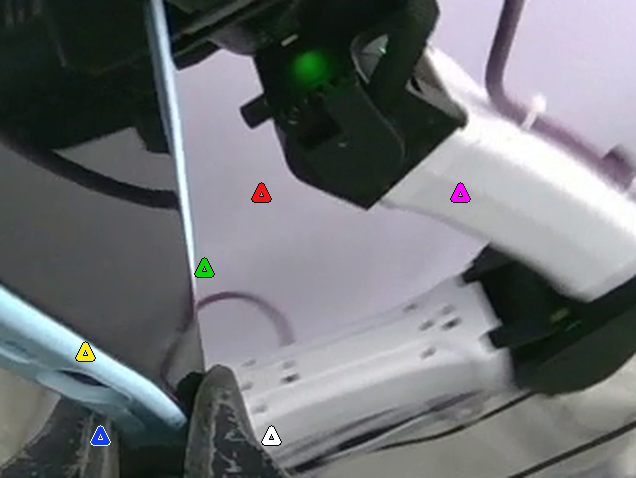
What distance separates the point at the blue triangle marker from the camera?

10.2cm

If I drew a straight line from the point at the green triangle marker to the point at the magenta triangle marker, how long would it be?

48.2cm

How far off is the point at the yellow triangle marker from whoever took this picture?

9.3cm

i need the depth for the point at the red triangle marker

79.7cm

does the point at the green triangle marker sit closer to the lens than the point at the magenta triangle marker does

no

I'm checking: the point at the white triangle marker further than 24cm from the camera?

yes

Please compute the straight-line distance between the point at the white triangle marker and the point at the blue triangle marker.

43.8cm

